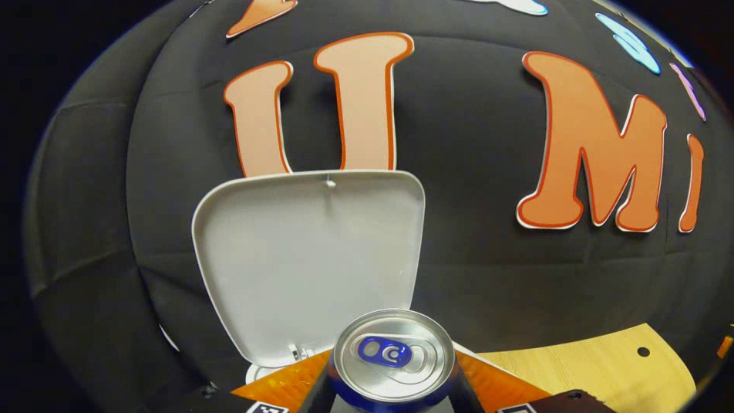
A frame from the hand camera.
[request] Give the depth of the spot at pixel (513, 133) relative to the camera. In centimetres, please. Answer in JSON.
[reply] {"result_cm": 30.2}
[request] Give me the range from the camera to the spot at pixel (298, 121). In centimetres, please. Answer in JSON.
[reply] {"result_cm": 37.2}
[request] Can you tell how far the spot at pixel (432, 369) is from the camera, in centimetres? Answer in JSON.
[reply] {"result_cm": 8.9}
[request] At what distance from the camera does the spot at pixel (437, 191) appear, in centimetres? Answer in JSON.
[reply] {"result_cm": 35.2}
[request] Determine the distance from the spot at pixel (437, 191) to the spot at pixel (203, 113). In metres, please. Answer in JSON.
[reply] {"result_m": 0.483}
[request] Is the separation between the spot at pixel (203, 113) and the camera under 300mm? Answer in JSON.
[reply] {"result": false}
